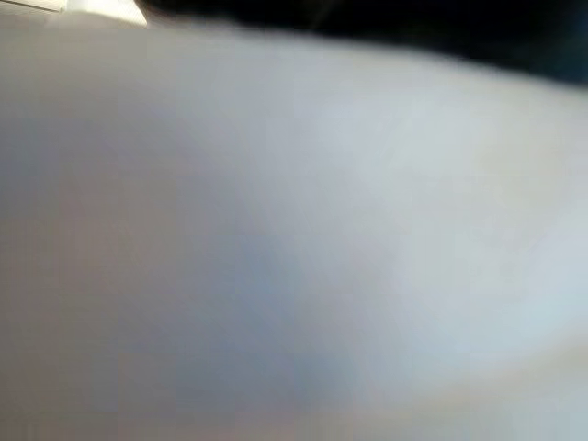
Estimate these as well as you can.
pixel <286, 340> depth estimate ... 112 mm
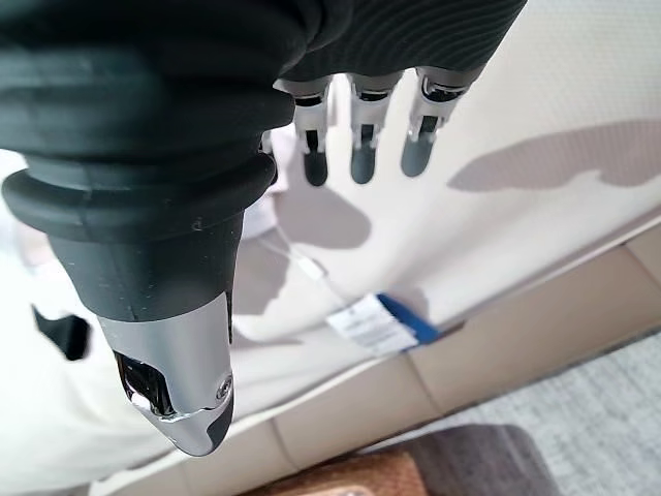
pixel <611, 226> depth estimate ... 271 mm
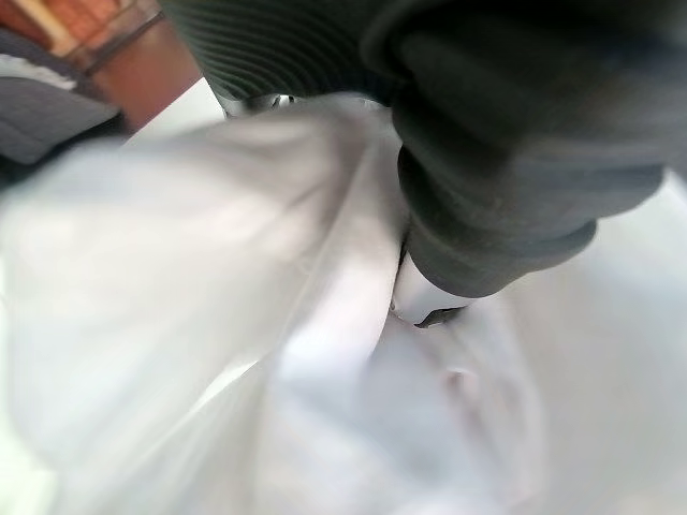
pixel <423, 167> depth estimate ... 73 mm
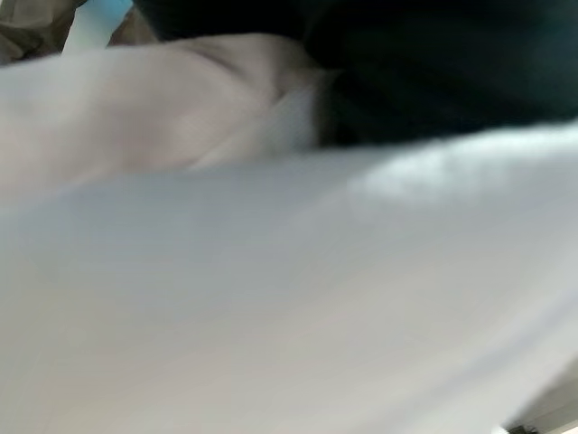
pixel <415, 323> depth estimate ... 60 mm
